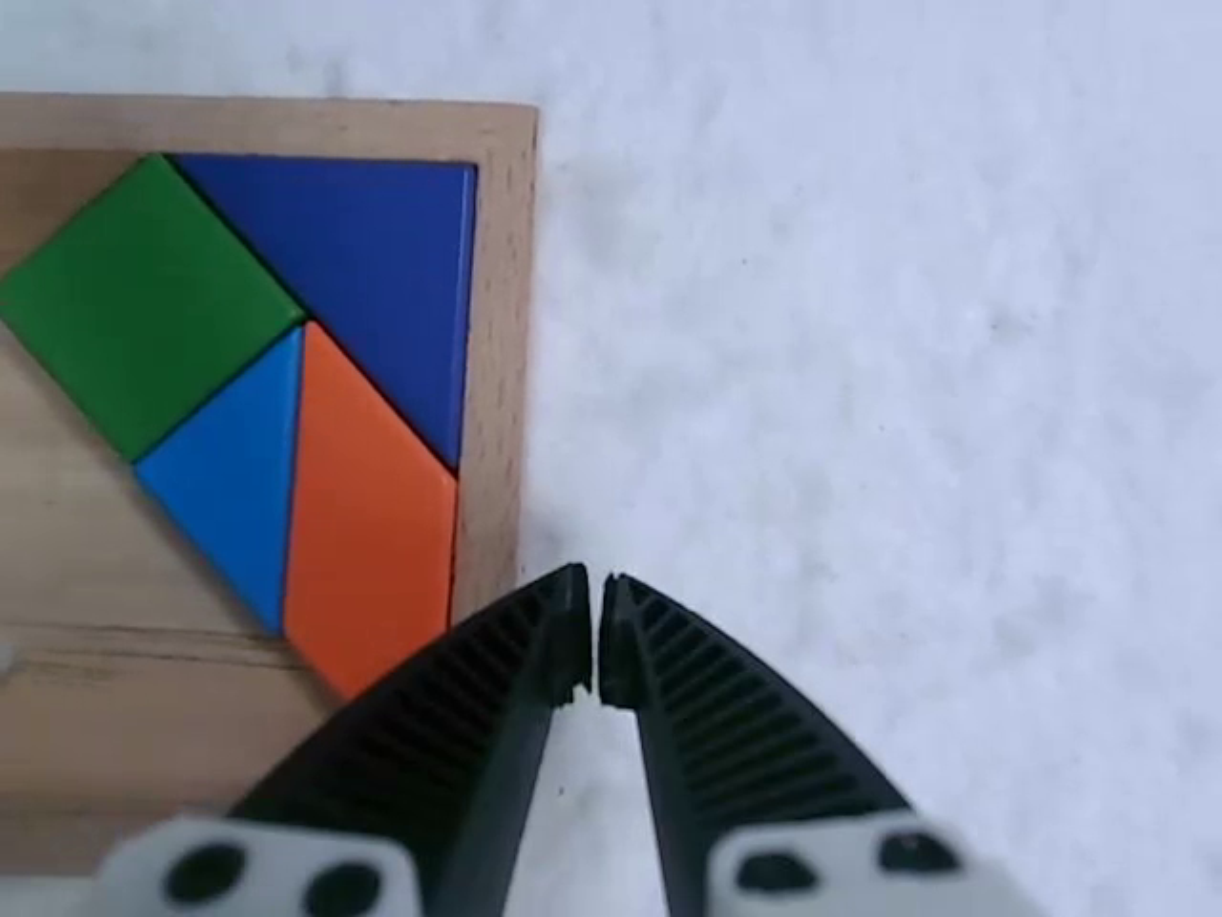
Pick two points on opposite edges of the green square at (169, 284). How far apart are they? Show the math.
Real size: about 3.8 cm
Opposite edges: (57, 381), (231, 231)
Apparent size = sqrt((231 - 57)^2 + (381 - 231)^2) = 230 px
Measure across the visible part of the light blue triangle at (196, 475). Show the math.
Real size: about 2.5 cm
Opposite edges: (136, 471), (292, 482)
Apparent size = sqrt((292 - 136)^2 + (482 - 471)^2) = 156 px
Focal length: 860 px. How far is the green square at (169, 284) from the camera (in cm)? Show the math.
Distance = focal length * real size / apparent size = 860 * 3.8 / 230 = 14.2 cm
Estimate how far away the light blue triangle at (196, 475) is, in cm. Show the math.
Distance = focal length * real size / apparent size = 860 * 2.5 / 156 = 13.8 cm
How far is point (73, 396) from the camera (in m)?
0.142
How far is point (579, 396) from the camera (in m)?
0.149
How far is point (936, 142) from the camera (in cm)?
15.3
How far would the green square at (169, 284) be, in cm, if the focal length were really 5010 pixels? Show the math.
Distance = focal length * real size / apparent size = 5010 * 3.8 / 230 = 82.8 cm
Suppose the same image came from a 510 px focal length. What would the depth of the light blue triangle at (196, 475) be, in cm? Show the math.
Distance = focal length * real size / apparent size = 510 * 2.5 / 156 = 8.2 cm
